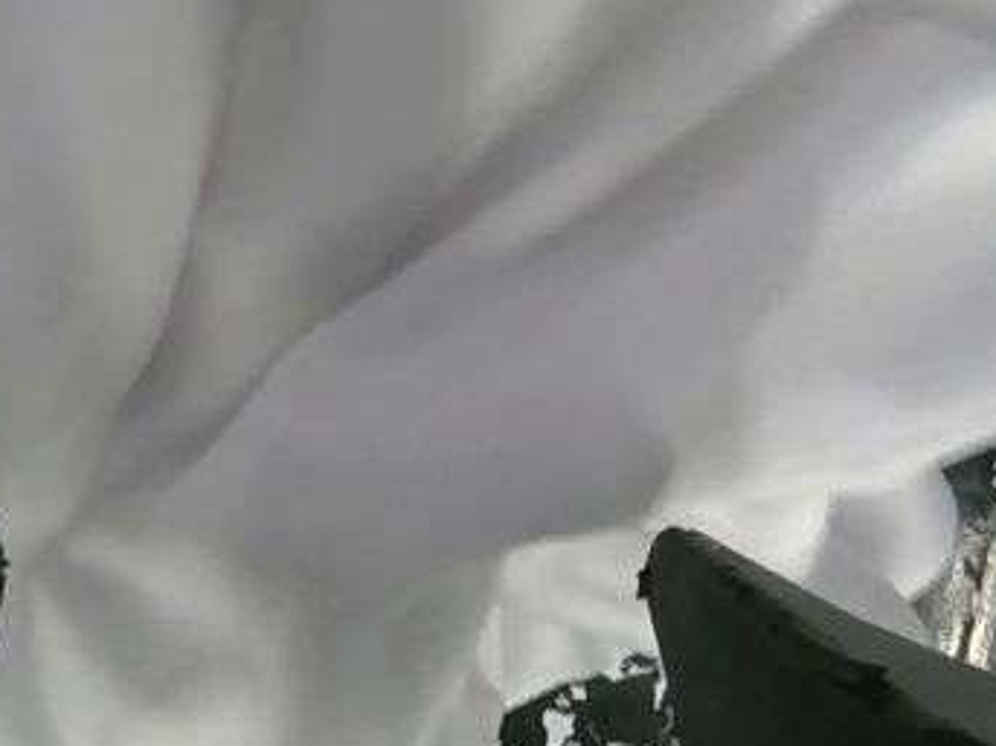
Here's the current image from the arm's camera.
Q1. At what distance from the camera does the white cloth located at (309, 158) appear in cm? Round it. Answer in JSON.
A1. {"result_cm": 17}

